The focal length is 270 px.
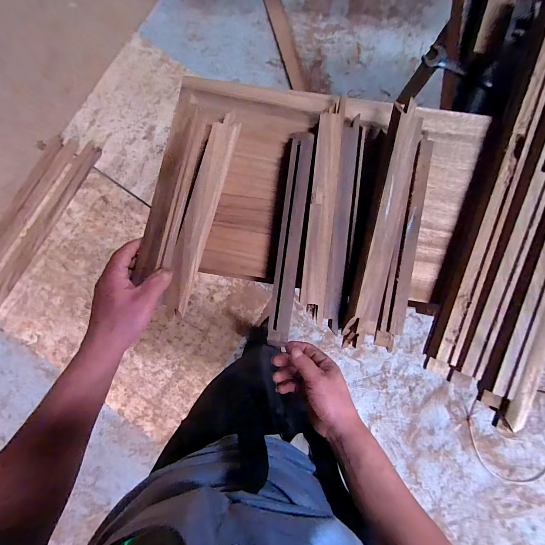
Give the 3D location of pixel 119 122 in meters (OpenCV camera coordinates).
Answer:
(-0.711, -0.695, 1.257)

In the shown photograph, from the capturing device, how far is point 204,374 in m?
1.231

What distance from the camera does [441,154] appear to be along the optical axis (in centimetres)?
43.2

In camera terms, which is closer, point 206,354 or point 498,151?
point 498,151

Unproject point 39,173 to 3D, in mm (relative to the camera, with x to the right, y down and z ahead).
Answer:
(-1042, -443, 1212)

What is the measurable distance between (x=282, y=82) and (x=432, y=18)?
81.6 cm

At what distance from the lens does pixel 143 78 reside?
1.250 meters

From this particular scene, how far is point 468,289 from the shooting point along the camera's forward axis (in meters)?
0.383

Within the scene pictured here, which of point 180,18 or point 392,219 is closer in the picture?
point 392,219

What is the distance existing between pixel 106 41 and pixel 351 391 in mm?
2020

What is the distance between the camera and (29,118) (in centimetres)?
130.8

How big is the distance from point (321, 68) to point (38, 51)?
53.92 inches

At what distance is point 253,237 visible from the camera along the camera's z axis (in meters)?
0.428

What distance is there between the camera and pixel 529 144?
389 mm

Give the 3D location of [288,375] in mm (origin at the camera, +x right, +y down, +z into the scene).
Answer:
(25, 162, 426)

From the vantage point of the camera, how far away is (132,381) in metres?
1.230

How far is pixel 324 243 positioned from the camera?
39.1 cm

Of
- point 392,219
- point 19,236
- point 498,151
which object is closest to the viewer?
point 392,219

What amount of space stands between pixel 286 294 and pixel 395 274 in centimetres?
15.7

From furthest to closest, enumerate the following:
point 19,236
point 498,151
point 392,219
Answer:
point 19,236 → point 498,151 → point 392,219

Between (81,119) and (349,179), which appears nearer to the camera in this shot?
(349,179)

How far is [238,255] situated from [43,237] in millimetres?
1276

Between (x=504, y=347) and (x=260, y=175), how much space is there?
1.425ft
